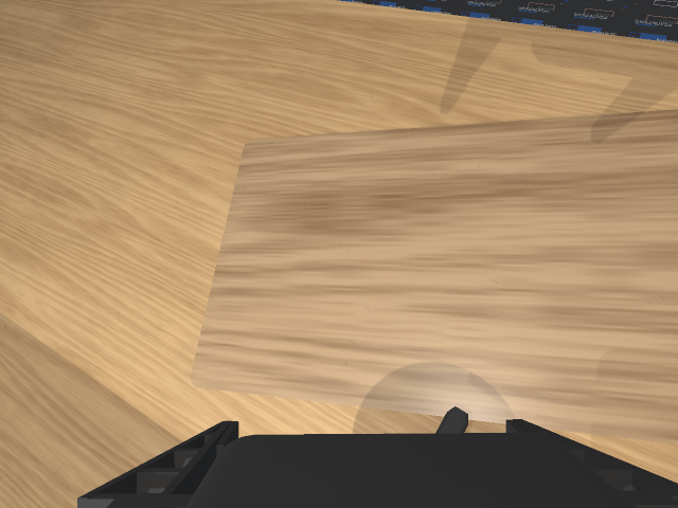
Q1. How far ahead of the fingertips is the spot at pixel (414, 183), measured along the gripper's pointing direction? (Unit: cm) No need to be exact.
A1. 21 cm

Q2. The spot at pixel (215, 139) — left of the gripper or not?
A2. yes

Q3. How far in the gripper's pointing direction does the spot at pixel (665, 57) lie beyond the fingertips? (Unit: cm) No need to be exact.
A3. 20 cm

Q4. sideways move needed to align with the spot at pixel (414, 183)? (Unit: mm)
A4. right by 50 mm

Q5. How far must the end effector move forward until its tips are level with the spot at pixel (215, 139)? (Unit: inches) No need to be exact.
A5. 12 in

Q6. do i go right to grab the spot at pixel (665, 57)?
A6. yes

